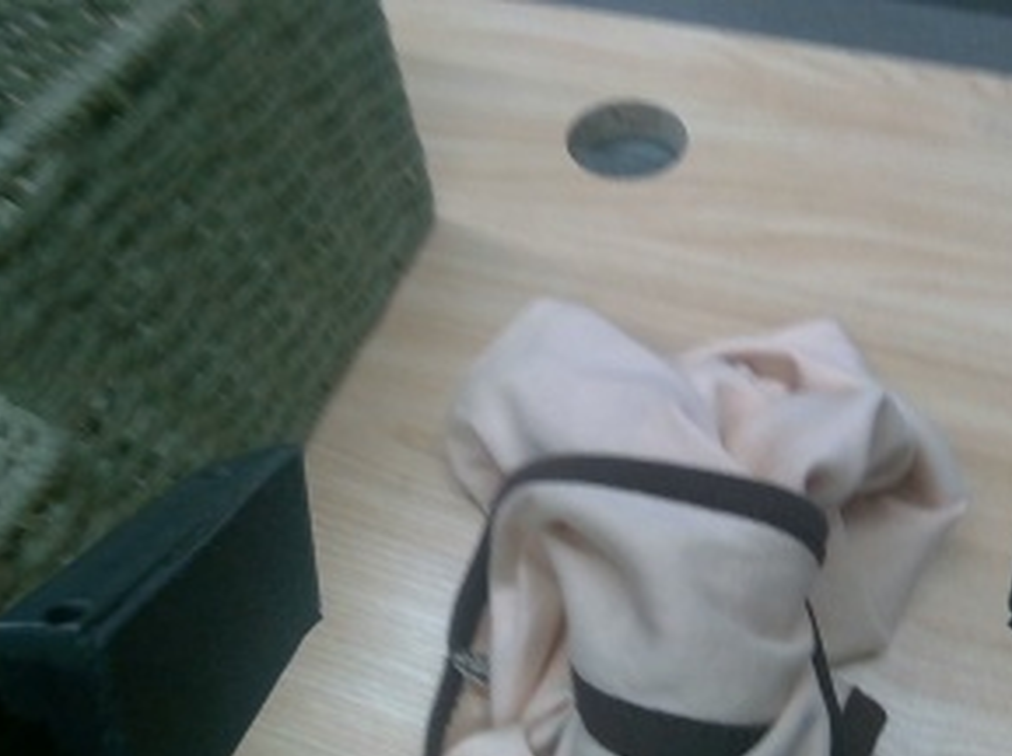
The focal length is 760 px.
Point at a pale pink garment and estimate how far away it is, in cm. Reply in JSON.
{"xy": [653, 586], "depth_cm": 13.3}
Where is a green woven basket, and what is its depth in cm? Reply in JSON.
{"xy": [148, 204], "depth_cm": 16.3}
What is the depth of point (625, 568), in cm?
13.8
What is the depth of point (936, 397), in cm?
24.2
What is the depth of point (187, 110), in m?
0.167
